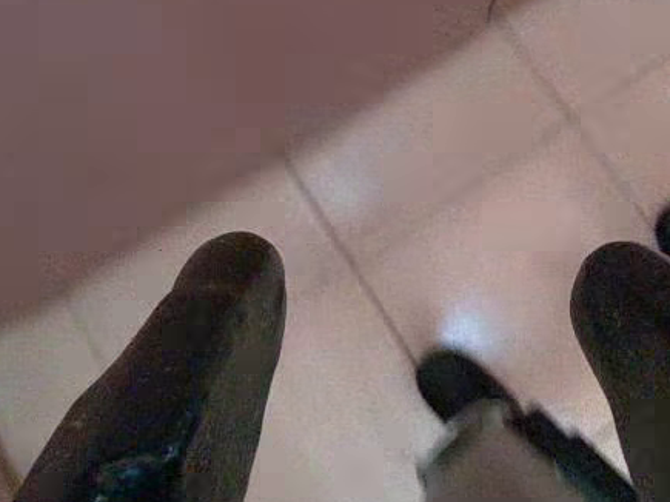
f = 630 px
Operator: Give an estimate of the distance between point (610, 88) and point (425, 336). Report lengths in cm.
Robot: About 33.4 cm.
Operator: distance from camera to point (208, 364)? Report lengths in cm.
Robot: About 6.9 cm.
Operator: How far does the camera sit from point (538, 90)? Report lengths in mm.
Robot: About 651 mm.
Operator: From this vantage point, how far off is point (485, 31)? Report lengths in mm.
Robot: About 661 mm.
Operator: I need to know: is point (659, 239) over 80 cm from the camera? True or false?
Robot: False.
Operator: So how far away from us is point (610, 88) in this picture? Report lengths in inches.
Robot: About 25.3 in.
